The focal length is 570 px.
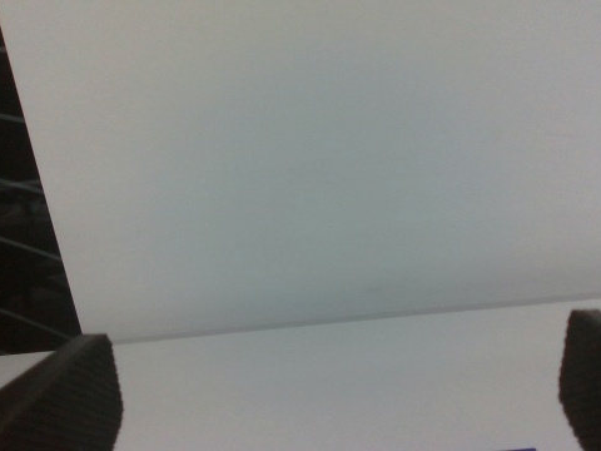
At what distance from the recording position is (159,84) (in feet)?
1.91

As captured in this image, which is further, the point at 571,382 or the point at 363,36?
the point at 363,36

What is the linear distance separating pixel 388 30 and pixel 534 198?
24.6cm

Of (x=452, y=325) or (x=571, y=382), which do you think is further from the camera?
(x=452, y=325)

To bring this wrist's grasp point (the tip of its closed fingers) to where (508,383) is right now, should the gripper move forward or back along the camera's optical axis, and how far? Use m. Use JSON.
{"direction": "forward", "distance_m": 0.364}

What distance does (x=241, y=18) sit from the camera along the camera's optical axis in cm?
56.3

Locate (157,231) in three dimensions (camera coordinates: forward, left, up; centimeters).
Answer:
(63.3, 15.8, -0.6)

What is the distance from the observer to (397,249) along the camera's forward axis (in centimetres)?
64.3

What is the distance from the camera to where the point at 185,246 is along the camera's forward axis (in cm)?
63.9

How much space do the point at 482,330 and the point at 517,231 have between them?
0.443ft

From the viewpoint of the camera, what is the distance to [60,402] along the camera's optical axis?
98 millimetres

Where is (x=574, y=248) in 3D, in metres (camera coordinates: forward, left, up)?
(0.644, -0.315, -0.027)

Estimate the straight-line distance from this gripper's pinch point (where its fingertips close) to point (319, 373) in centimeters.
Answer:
42.9

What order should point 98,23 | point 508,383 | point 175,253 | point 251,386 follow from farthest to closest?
1. point 175,253
2. point 98,23
3. point 251,386
4. point 508,383

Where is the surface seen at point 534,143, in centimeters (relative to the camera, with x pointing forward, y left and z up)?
(60.6, -25.2, 8.9)

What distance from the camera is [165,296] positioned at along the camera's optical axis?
65.7 centimetres

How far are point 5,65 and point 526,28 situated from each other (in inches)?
20.57

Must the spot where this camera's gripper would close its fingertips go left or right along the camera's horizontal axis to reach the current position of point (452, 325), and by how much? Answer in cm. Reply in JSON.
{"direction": "right", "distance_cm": 15.1}

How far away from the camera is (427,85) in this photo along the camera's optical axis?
1.919ft

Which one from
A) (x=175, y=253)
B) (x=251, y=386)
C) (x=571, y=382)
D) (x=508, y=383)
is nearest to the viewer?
(x=571, y=382)

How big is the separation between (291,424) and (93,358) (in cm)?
38.7

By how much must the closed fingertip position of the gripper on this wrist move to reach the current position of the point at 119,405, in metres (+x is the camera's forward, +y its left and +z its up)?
(0.004, 0.047, -0.009)

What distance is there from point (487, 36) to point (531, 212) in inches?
7.83

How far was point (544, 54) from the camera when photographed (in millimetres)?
576

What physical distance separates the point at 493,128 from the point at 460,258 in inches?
5.96

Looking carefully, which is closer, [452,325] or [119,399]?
[119,399]

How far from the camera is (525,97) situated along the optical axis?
590 millimetres
